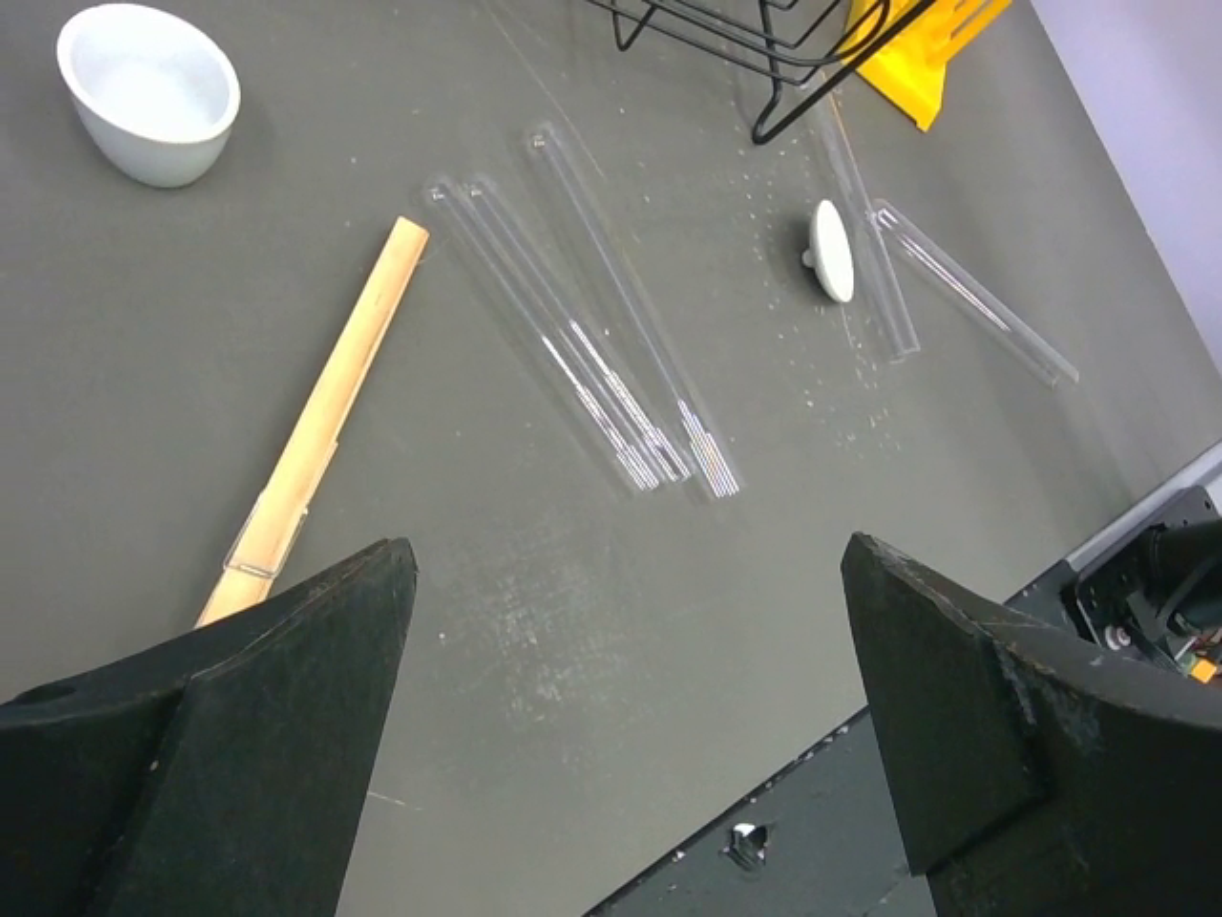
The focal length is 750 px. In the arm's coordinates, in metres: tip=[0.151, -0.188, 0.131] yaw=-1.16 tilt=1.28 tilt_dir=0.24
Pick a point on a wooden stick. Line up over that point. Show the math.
Wooden stick: pixel (264, 543)
Spot straight below the gripper: (451, 631)
Offset right in the picture ≈ -0.062 m
Offset up in the picture ≈ 0.018 m
Picture right, in the arm's axes = (cos(yaw), sin(yaw)) = (cos(-1.16), sin(-1.16)) = (0.399, -0.917)
Picture up, in the arm's axes = (-sin(yaw), cos(yaw)) = (0.917, 0.399)
Move = offset right × picture right + offset up × picture up = -0.062 × (0.399, -0.917) + 0.018 × (0.917, 0.399) = (-0.008, 0.064) m
Target = tip + move = (0.151, -0.188) + (-0.008, 0.064) = (0.143, -0.124) m
Distance to move = √((-0.008)² + 0.064²) = 0.064 m
Lined up already (within 0.02 m)? 0.064 ≥ 0.02, so no
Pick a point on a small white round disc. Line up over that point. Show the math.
Small white round disc: pixel (829, 253)
Spot straight below the gripper: (451, 631)
Offset right in the picture ≈ 0.172 m
Offset up in the picture ≈ 0.199 m
Picture right, in the arm's axes = (cos(yaw), sin(yaw)) = (cos(-1.16), sin(-1.16)) = (0.399, -0.917)
Picture up, in the arm's axes = (-sin(yaw), cos(yaw)) = (0.917, 0.399)
Move = offset right × picture right + offset up × picture up = 0.172 × (0.399, -0.917) + 0.199 × (0.917, 0.399) = (0.251, -0.078) m
Target = tip + move = (0.151, -0.188) + (0.251, -0.078) = (0.402, -0.266) m
Distance to move = √(0.251² + (-0.078)²) = 0.263 m
Lined up already (within 0.02 m)? 0.263 ≥ 0.02, so no
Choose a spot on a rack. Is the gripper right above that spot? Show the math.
Rack: pixel (753, 46)
Spot straight below the gripper: (451, 631)
Offset right in the picture ≈ 0.131 m
Offset up in the picture ≈ 0.316 m
Picture right, in the arm's axes = (cos(yaw), sin(yaw)) = (cos(-1.16), sin(-1.16)) = (0.399, -0.917)
Picture up, in the arm's axes = (-sin(yaw), cos(yaw)) = (0.917, 0.399)
Move = offset right × picture right + offset up × picture up = 0.131 × (0.399, -0.917) + 0.316 × (0.917, 0.399) = (0.342, 0.006) m
Target = tip + move = (0.151, -0.188) + (0.342, 0.006) = (0.493, -0.182) m
Distance to move = √(0.342² + 0.006²) = 0.342 m
Lined up (within 0.02 m)? 0.342 ≥ 0.02, so no
